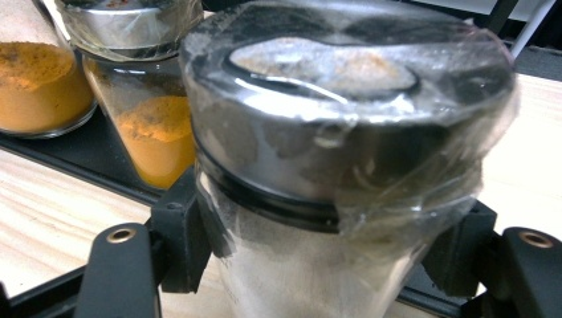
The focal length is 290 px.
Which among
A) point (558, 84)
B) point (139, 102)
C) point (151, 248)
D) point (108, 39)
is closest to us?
point (151, 248)

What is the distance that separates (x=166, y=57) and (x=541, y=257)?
0.438 feet

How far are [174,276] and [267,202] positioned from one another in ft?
0.120

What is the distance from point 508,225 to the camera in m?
0.185

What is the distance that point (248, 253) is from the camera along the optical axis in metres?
0.065

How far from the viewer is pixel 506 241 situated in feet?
0.204

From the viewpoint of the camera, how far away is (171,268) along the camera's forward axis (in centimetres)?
7.2

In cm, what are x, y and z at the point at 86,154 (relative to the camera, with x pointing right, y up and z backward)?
(-13.4, 0.3, -19.7)

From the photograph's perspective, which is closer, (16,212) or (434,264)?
(434,264)

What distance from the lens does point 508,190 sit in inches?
8.10

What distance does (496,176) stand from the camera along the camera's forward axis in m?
0.214

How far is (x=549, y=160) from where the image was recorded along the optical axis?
0.228m

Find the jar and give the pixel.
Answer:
[332,164]

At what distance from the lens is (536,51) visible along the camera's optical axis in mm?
1712

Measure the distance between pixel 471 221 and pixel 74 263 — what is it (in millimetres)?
187

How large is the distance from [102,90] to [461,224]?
0.152 m

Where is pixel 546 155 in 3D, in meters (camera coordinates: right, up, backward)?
(0.216, 0.002, -0.232)

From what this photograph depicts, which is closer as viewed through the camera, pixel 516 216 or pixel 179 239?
pixel 179 239
